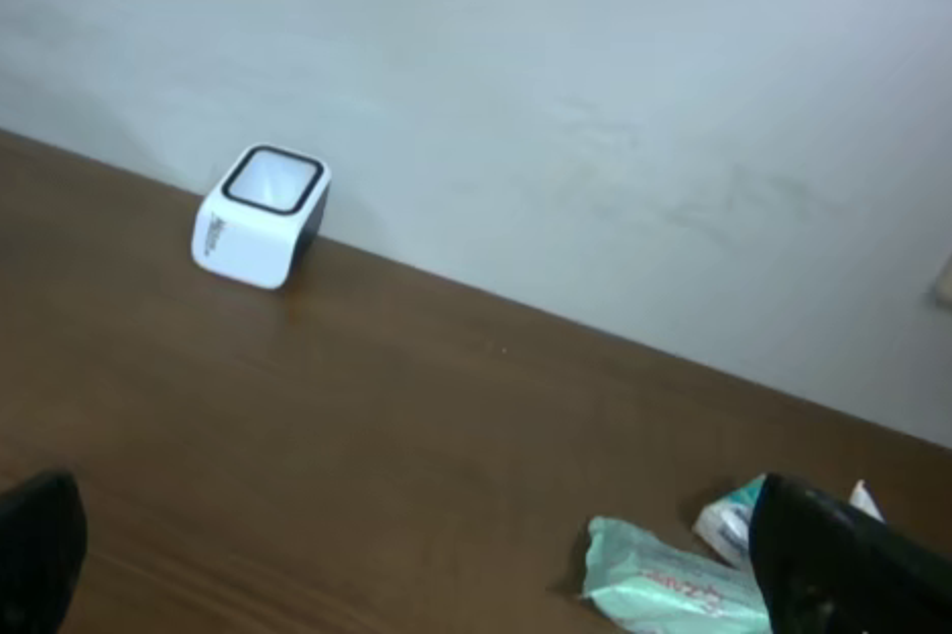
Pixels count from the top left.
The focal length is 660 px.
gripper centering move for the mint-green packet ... right 13.2 centimeters; down 22.9 centimeters
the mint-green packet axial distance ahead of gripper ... 17.3 centimeters
